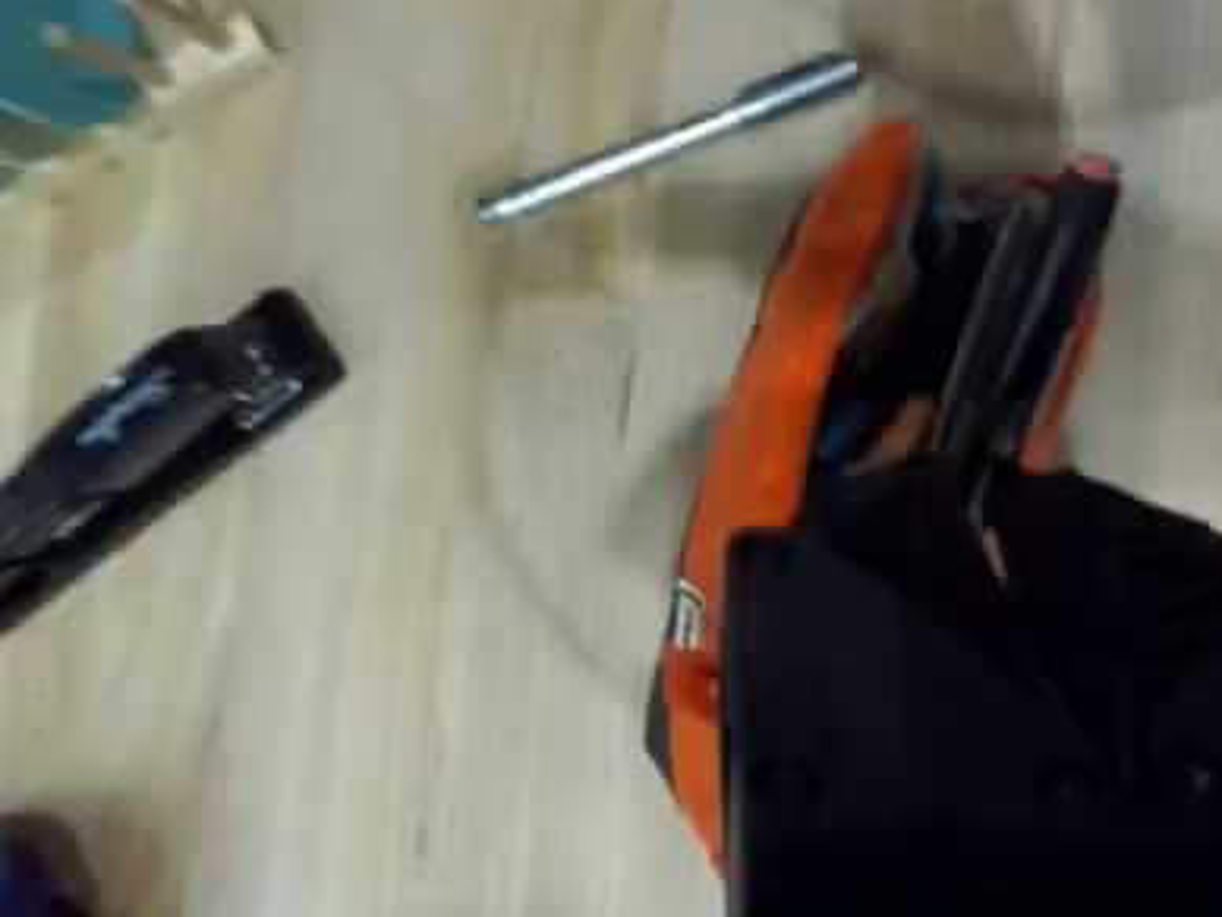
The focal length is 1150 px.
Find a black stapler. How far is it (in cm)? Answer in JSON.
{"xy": [111, 464], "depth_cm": 36.8}
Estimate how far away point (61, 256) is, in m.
0.43
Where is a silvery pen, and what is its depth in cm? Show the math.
Position in the image: (666, 143)
Edge pixels: (476, 216), (859, 63)
Apparent size = √((859 − 476)² + (216 − 63)²) = 412 px
Actual size ≈ 14.2 cm
Distance = focal length × actual size / apparent size = 1150 × 14.2 / 412 = 39.6 cm
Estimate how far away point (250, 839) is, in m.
0.42
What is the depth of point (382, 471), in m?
0.42
